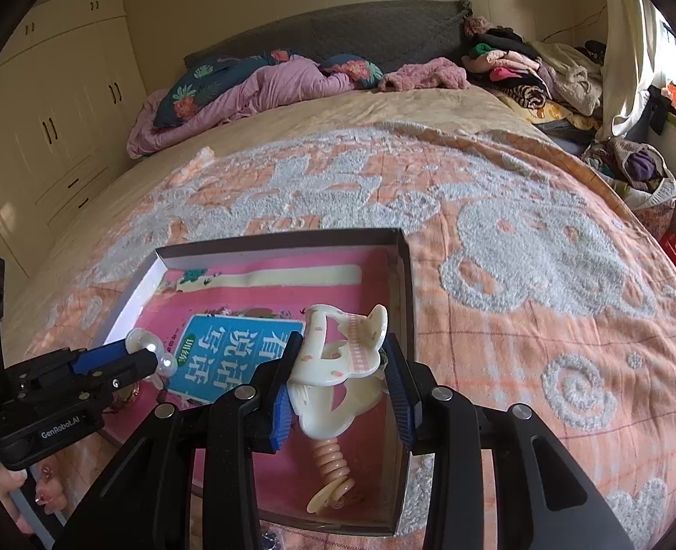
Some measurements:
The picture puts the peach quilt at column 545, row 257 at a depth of 22.3cm.
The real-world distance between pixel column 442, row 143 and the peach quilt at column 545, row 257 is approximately 33.3cm.
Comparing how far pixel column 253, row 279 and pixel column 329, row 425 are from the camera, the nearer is pixel column 329, row 425.
